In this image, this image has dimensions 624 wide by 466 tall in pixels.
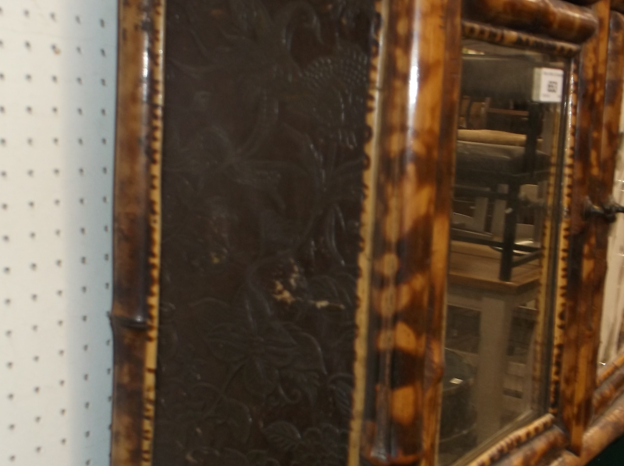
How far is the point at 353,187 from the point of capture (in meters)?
0.65

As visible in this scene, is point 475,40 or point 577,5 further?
point 577,5

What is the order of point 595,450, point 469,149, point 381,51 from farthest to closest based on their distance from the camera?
point 595,450, point 469,149, point 381,51

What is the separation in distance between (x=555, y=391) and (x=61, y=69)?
66 centimetres

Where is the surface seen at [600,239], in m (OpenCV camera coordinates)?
(0.36, 0.01, 0.95)

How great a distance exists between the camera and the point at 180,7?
0.74 metres

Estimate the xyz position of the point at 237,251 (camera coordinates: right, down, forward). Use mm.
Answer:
(-69, 17, 732)

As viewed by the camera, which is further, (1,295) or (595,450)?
(595,450)

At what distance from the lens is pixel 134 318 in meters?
0.79

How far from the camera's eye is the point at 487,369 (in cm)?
84

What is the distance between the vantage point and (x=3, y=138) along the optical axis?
2.47ft

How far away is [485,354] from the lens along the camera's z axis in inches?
32.8

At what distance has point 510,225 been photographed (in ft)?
2.73

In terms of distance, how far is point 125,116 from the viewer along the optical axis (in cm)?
77

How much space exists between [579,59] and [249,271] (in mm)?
443

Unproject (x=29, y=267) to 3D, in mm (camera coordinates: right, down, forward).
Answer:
(-281, 34, 792)

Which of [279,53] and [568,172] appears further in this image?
[568,172]

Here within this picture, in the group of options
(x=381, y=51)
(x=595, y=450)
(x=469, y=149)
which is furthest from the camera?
(x=595, y=450)

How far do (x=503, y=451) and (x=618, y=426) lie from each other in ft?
1.09

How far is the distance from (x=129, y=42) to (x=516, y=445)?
0.59 meters

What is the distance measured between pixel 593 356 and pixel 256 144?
1.77ft

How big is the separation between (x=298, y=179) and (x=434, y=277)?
15 cm

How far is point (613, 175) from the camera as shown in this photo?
3.23 ft
